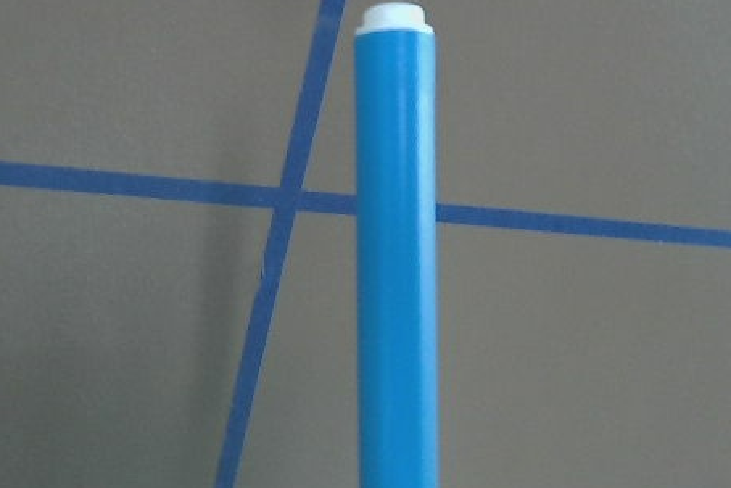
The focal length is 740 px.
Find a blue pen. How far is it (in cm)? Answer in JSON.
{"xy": [393, 45], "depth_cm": 12.6}
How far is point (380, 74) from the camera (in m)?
0.127
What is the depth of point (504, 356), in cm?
40.2
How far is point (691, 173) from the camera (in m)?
0.380
